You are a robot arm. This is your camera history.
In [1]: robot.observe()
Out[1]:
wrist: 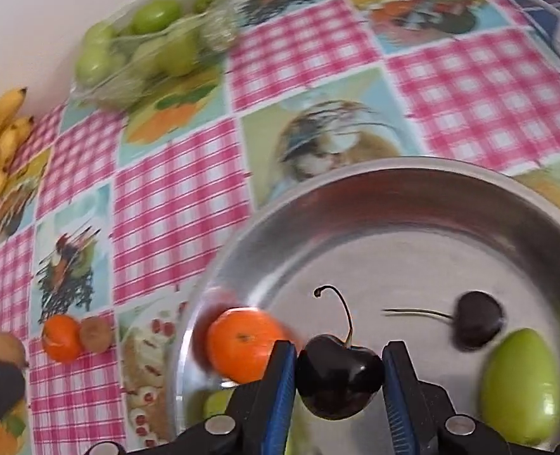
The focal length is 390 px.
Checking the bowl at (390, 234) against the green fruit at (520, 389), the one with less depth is the green fruit.
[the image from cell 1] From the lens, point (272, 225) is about 21.5 cm away.
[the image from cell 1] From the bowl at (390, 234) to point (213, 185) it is 13.5 cm.
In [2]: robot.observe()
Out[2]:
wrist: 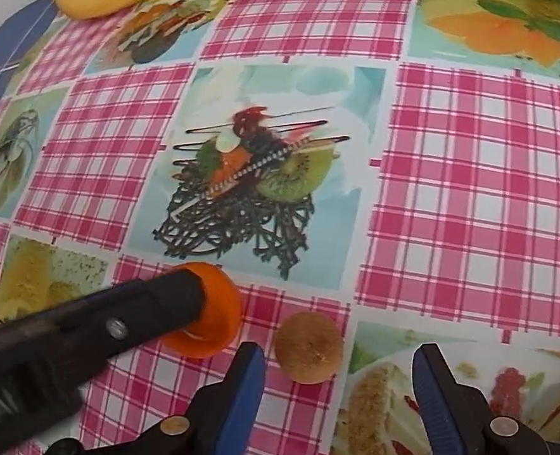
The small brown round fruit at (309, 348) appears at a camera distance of 12.9 cm.
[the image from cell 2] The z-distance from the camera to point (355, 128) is 17.7 cm.
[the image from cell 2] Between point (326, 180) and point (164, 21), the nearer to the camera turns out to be point (326, 180).
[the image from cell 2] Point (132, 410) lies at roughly 16.1 cm from the camera.
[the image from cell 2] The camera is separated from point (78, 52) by 30.2 cm.
